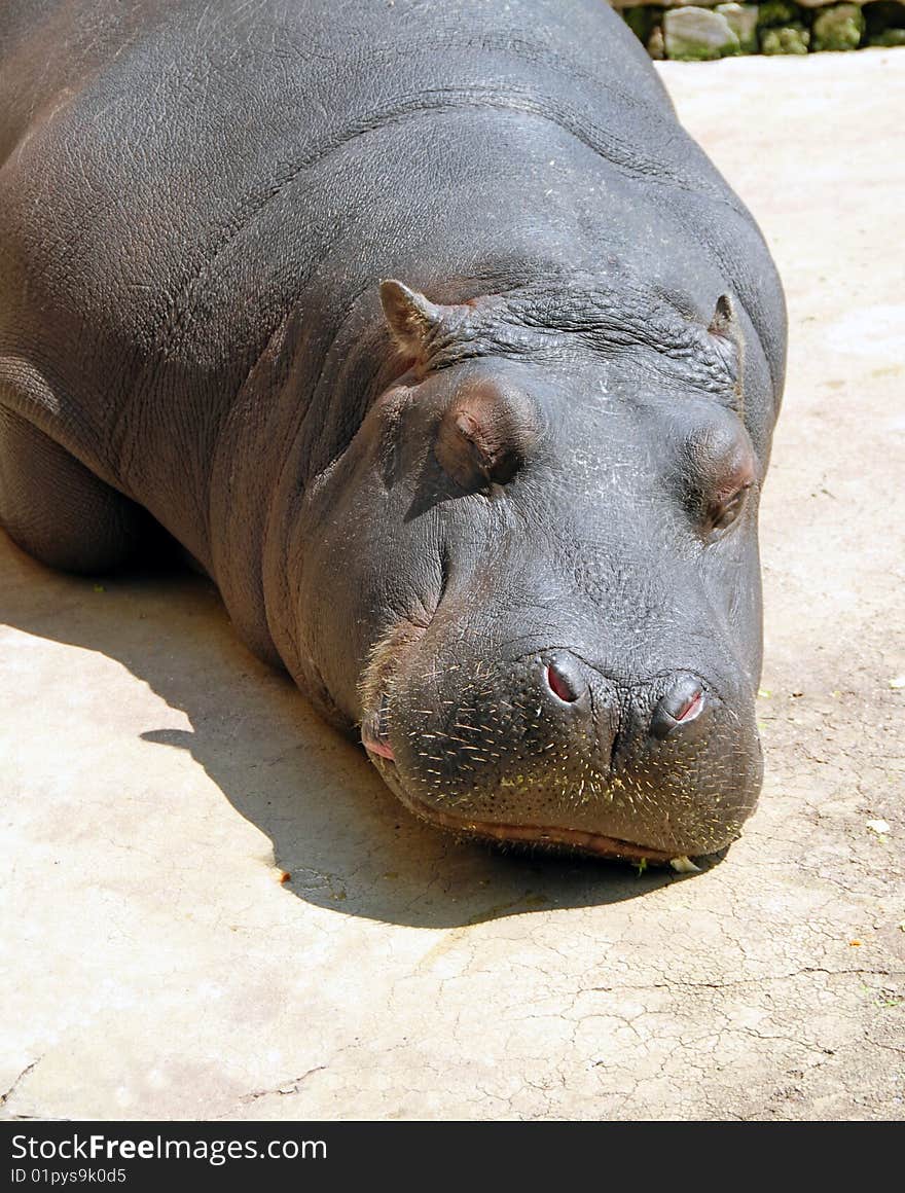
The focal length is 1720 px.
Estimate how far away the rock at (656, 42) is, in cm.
1345.3
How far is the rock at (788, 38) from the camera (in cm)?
1352.3
